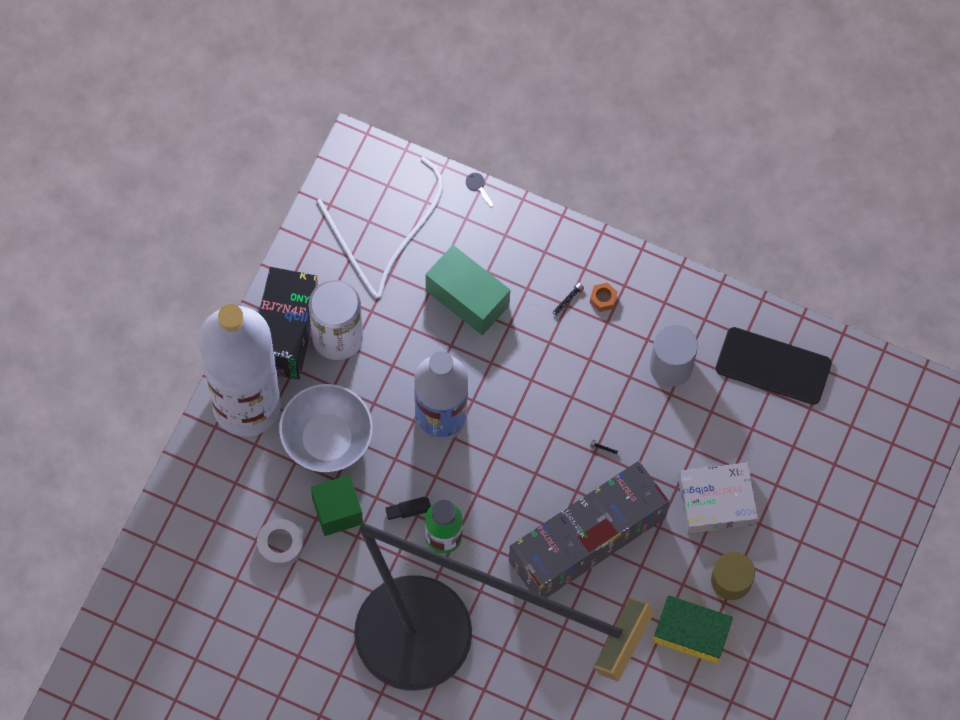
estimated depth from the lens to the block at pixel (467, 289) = 380 centimeters
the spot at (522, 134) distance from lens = 490 centimeters
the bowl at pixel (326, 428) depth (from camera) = 379 centimeters
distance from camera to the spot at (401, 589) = 370 centimeters
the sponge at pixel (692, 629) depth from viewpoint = 367 centimeters
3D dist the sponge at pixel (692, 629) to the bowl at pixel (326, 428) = 54 centimeters
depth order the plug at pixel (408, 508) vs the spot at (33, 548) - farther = the spot at (33, 548)
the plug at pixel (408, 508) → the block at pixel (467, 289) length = 30 centimeters
